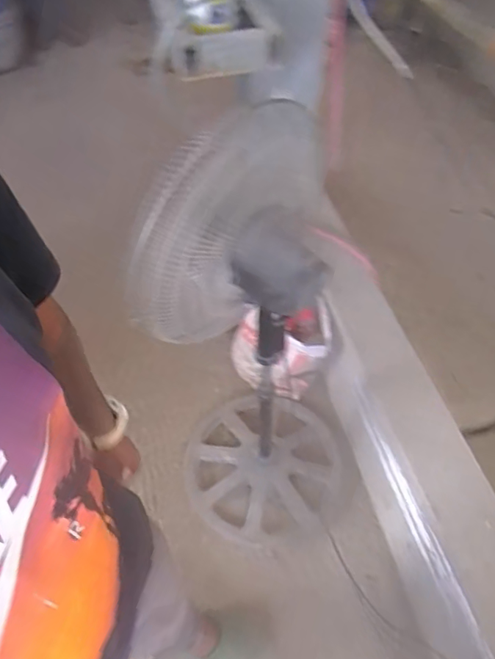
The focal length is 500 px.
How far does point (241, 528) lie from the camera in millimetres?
1480

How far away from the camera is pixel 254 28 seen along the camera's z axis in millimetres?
1245

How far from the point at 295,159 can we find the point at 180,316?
0.340m

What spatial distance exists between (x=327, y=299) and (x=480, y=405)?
798 mm

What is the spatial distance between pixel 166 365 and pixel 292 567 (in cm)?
80.3

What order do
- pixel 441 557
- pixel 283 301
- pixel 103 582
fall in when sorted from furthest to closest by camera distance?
pixel 441 557 → pixel 283 301 → pixel 103 582

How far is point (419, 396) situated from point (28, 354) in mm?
1237

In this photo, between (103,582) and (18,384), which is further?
(103,582)

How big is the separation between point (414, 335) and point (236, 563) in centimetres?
109.5

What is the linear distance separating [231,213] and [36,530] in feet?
2.266

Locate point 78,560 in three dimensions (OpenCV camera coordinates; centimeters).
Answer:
(-12.3, 16.8, 36.3)

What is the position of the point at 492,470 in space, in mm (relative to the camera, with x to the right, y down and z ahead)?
(831, 480, 1699)

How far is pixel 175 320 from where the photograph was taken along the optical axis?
919mm

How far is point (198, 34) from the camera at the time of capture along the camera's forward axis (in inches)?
49.52

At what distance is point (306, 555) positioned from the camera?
143.4 cm

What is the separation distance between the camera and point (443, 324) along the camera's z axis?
6.490 ft

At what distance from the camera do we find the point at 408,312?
2020mm

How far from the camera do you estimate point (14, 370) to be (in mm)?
286

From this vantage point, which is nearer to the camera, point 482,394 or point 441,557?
point 441,557

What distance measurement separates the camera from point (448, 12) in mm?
973

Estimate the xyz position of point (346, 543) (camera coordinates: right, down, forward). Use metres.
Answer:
(0.286, 0.621, 1.452)

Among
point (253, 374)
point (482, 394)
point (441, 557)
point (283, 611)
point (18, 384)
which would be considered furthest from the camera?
point (482, 394)

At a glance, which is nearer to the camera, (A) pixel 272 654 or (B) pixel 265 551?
(A) pixel 272 654
